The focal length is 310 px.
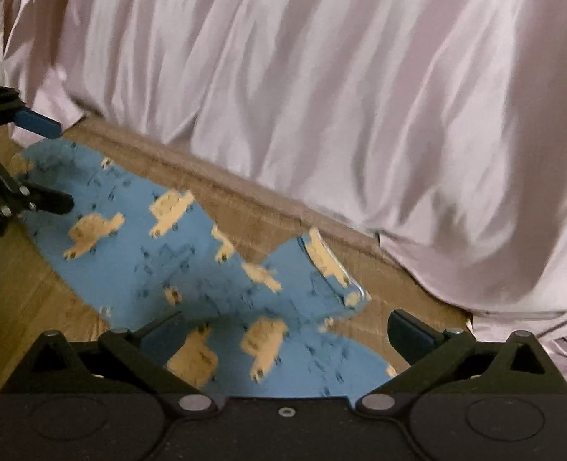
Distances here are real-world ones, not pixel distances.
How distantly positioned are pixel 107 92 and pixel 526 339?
63.2 cm

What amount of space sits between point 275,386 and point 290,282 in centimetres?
14.4

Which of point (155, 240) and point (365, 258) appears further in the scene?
point (365, 258)

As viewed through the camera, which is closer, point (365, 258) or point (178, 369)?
point (178, 369)

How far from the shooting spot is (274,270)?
0.408 metres

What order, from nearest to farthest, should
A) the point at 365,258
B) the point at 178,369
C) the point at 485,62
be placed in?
the point at 178,369 → the point at 485,62 → the point at 365,258

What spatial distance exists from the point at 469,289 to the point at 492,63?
14.40 inches

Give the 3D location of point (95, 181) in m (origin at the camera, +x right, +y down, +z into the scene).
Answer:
(-0.263, -0.070, 0.381)

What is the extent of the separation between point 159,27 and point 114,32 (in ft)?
0.301

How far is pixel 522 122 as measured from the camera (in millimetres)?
328

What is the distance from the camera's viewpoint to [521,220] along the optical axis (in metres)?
0.368

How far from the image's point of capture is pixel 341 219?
56.2 cm

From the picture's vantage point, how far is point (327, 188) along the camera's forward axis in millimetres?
525

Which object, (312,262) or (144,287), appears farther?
(312,262)

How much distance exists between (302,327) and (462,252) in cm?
30.4

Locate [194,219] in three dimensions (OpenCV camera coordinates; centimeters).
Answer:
(-11.9, -1.6, 41.0)

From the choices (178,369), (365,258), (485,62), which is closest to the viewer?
(178,369)

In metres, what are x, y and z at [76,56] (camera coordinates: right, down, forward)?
(-0.390, -0.330, 0.427)

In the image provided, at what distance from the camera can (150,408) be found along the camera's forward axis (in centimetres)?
4.9

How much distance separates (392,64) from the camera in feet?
1.222

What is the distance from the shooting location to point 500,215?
394 millimetres

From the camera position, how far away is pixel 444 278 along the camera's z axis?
0.502 m

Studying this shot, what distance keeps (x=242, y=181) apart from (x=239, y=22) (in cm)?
26.5
